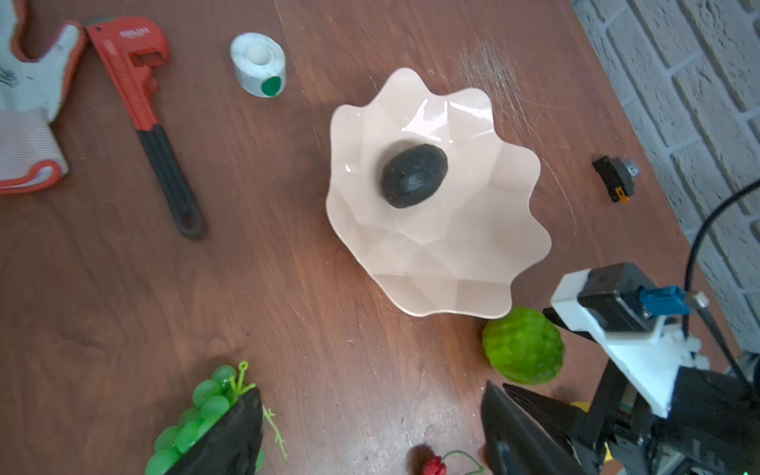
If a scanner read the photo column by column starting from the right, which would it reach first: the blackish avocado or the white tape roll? The blackish avocado.
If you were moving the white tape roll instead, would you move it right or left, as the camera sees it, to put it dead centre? Right.
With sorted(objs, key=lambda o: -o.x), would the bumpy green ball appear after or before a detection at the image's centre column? Before.
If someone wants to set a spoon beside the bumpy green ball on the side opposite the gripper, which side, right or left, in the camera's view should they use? Right.
